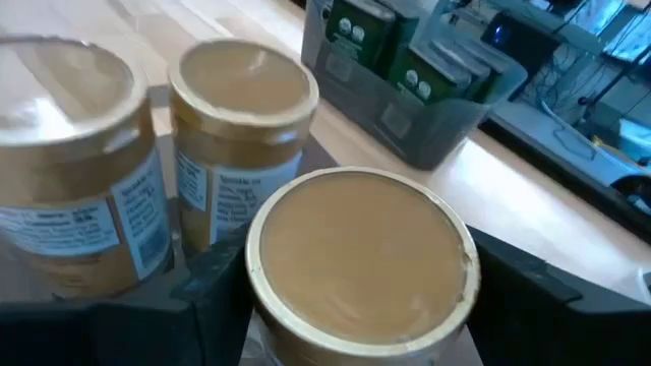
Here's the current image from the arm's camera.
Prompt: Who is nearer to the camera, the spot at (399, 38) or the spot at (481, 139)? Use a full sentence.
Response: Comparing the spot at (399, 38) with the spot at (481, 139), the nearer to the camera is the spot at (399, 38).

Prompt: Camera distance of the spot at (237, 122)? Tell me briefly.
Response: The depth of the spot at (237, 122) is 117 millimetres.

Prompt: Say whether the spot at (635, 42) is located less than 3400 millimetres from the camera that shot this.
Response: yes

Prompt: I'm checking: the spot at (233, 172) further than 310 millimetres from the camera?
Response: no

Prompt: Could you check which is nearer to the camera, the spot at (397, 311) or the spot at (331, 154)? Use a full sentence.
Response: From the camera's viewpoint, the closer of the spot at (397, 311) and the spot at (331, 154) is the spot at (397, 311).

